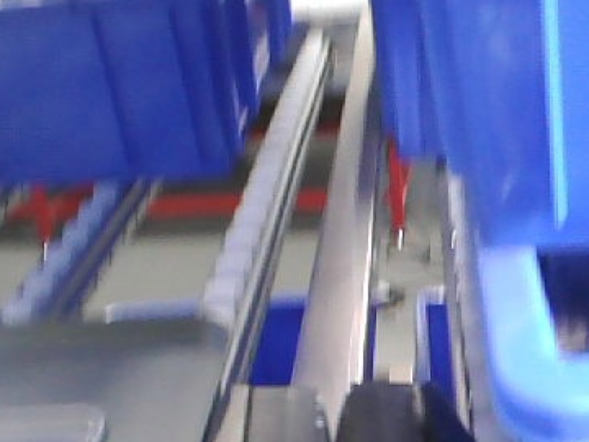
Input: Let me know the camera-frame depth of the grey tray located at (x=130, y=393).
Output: 17.0 inches
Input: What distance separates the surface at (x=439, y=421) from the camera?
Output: 3.9 inches
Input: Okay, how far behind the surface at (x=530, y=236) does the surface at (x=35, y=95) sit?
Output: 18.0 inches
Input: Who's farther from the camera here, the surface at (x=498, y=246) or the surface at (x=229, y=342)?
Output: The surface at (x=229, y=342)
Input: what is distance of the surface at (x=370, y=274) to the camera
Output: 20.8 inches
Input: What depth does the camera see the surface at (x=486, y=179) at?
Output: 9.4 inches
